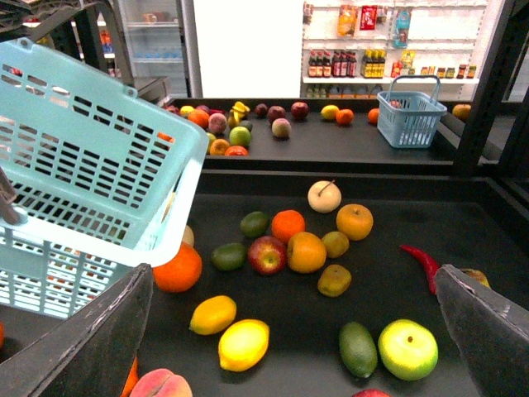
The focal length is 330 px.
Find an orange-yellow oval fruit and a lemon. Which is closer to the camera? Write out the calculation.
Orange-yellow oval fruit: pixel (213, 314), depth ≈ 56.5 cm
Lemon: pixel (244, 344), depth ≈ 51.1 cm
Compare the depths: 51.1 < 56.5
Closer to the camera: lemon
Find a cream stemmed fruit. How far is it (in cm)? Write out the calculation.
Pixel: (324, 196)
Endpoints: (307, 197), (340, 197)
Size in pixels = 340 - 307 = 33 px
Actual size ≈ 8.9 cm
Depth = focal length * actual size / size in pixels = 330 * 8.9 / 33 = 89.0 cm
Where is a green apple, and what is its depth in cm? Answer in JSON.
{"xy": [407, 348], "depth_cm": 48.4}
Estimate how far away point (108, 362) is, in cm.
7.7
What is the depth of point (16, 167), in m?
0.515
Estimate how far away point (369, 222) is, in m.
0.793
